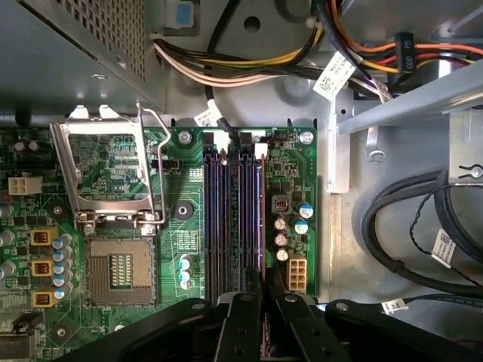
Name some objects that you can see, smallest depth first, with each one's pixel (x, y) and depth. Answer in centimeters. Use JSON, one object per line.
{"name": "perforated metal box", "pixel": [68, 53], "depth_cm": 8.8}
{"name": "black cable", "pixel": [327, 19], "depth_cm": 13.0}
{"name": "metal bracket bar", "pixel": [466, 157], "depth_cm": 13.7}
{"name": "black cable", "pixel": [383, 55], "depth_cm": 15.5}
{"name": "black cable", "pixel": [459, 60], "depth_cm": 16.0}
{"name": "black cable", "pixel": [449, 221], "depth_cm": 16.5}
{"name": "black cable", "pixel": [308, 46], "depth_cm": 16.5}
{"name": "black RAM slot", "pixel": [210, 157], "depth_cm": 16.9}
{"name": "black RAM slot", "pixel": [225, 217], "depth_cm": 17.1}
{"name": "black cable", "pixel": [456, 299], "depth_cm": 17.2}
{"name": "green motherboard", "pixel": [63, 289], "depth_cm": 17.2}
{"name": "metal CPU socket bracket", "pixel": [143, 213], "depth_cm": 17.3}
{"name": "black cable", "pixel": [221, 29], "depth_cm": 18.1}
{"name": "black cable", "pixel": [410, 188], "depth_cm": 18.6}

